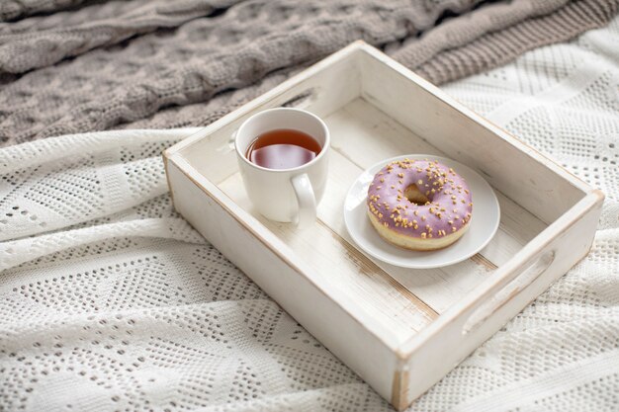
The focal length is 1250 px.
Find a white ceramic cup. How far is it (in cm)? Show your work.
Pixel: (284, 182)
Endpoints: (276, 108), (299, 226)
Apparent size = √((299 - 276)² + (226 - 108)²) = 120 px
True size ≈ 10.3 cm
Depth = focal length · true size / apparent size = 1250 · 10.3 / 120 = 107.3 cm
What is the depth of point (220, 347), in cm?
104.6
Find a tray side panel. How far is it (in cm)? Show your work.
Pixel: (286, 286)
Endpoints: (167, 169), (391, 380)
Apparent size = √((391 - 167)² + (380 - 169)²) = 308 px
True size ≈ 25.2 cm
Depth = focal length · true size / apparent size = 1250 · 25.2 / 308 = 102.3 cm
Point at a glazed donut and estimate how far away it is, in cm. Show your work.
Pixel: (419, 205)
Endpoints: (368, 194), (470, 214)
Apparent size = √((470 - 368)² + (214 - 194)²) = 104 px
True size ≈ 8.8 cm
Depth = focal length · true size / apparent size = 1250 · 8.8 / 104 = 105.8 cm
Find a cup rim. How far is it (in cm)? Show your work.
Pixel: (294, 168)
Endpoints: (234, 144), (330, 137)
Apparent size = √((330 - 234)² + (144 - 137)²) = 96 px
True size ≈ 8.3 cm
Depth = focal length · true size / apparent size = 1250 · 8.3 / 96 = 108.1 cm
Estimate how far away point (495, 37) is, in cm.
131.6
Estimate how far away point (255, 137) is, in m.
1.109
